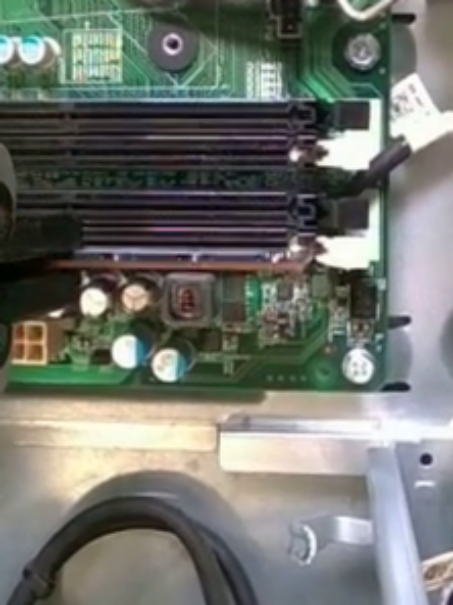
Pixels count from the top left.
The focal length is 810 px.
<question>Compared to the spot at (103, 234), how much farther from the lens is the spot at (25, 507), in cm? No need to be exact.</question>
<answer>4 centimetres</answer>
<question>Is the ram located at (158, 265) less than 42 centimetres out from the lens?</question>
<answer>Yes</answer>
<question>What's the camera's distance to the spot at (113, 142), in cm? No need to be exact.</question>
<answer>18 centimetres</answer>
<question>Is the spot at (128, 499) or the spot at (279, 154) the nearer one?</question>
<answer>The spot at (279, 154)</answer>
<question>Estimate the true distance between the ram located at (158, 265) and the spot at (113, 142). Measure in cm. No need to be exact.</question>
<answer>3 centimetres</answer>
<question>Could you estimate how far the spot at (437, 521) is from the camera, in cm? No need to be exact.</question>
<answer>20 centimetres</answer>
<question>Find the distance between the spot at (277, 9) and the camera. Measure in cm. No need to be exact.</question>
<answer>18 centimetres</answer>
